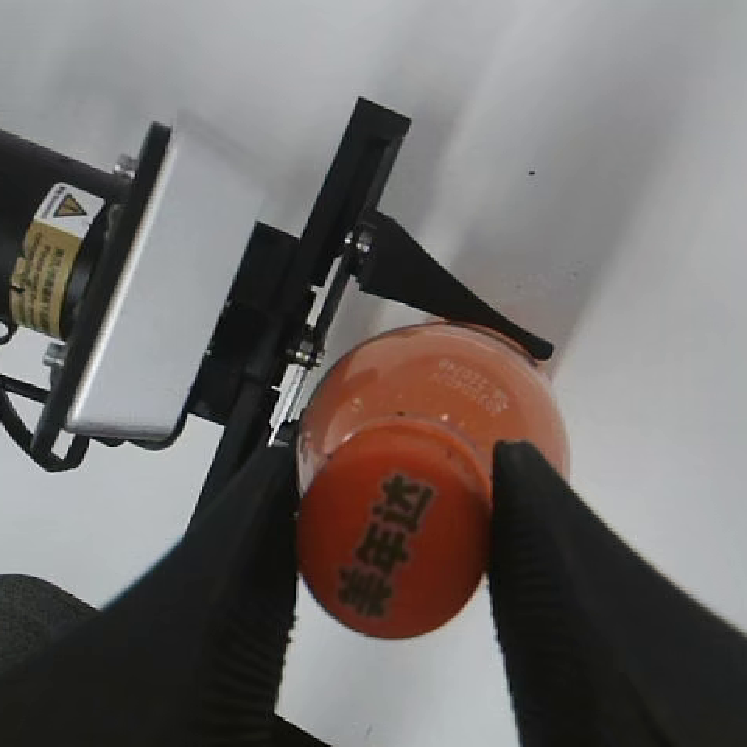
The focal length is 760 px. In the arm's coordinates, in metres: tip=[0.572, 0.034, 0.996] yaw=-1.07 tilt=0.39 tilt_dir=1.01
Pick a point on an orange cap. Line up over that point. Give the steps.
Orange cap: pixel (396, 509)
Spot straight below the gripper: (398, 505)
Error right in the picture ≈ 0.002 m
Error up in the picture ≈ 0.002 m
Picture right, in the arm's axes = (cos(yaw), sin(yaw)) = (cos(-1.07), sin(-1.07)) = (0.480, -0.877)
Picture up, in the arm's axes = (-sin(yaw), cos(yaw)) = (0.877, 0.480)
Move = error right · picture right + error up · picture up = 0.002 · (0.480, -0.877) + 0.002 · (0.877, 0.480) = (0.003, -0.001) m
Goal = tip + move = (0.572, 0.034) + (0.003, -0.001) = (0.575, 0.033) m
Distance to move = √(0.003² + (-0.001)²) = 0.003 m
Lined up to begin with (within 0.02 m)? 0.003 < 0.02, so yes
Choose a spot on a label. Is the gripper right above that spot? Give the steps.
Label: pixel (56, 232)
Spot straight below the gripper: (398, 505)
Error right in the picture ≈ -0.117 m
Error up in the picture ≈ 0.049 m
Picture right, in the arm's axes = (cos(yaw), sin(yaw)) = (cos(-1.07), sin(-1.07)) = (0.480, -0.877)
Picture up, in the arm's axes = (-sin(yaw), cos(yaw)) = (0.877, 0.480)
Move = error right · picture right + error up · picture up = -0.117 · (0.480, -0.877) + 0.049 · (0.877, 0.480) = (-0.013, 0.126) m
Goal = tip + move = (0.572, 0.034) + (-0.013, 0.126) = (0.559, 0.160) m
Distance to move = √((-0.013)² + 0.126²) = 0.127 m
Lined up (within 0.02 m)? 0.127 ≥ 0.02, so no
